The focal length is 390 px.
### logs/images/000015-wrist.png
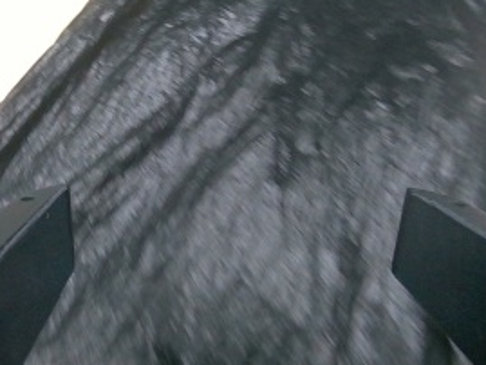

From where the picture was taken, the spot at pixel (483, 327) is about 3.0 inches away.
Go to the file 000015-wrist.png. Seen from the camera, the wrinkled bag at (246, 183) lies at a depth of 7.2 inches.
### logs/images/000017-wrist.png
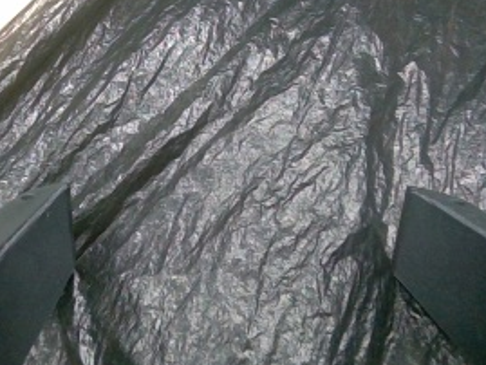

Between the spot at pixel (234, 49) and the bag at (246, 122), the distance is 1.2 inches.
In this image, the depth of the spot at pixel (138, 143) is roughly 4.6 inches.
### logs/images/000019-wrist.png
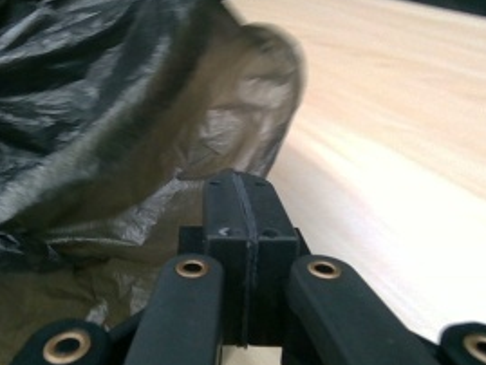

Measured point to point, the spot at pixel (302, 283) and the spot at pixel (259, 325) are 0.8 inches apart.
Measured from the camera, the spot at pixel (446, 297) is 9.8 inches away.
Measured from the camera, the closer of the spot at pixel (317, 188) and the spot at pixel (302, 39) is the spot at pixel (317, 188).
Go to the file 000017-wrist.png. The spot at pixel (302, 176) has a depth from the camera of 4.7 inches.
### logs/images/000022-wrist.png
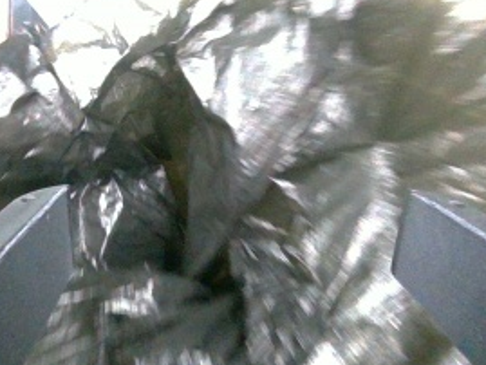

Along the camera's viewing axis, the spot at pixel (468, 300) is 3.2 inches out.
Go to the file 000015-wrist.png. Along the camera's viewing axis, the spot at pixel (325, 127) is 7.8 inches out.
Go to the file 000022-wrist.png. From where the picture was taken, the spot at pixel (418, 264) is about 3.8 inches away.
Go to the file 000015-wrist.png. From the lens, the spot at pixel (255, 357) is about 6.0 inches away.
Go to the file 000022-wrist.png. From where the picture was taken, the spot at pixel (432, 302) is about 3.7 inches away.
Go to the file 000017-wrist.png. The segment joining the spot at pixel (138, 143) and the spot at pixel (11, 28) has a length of 2.6 inches.
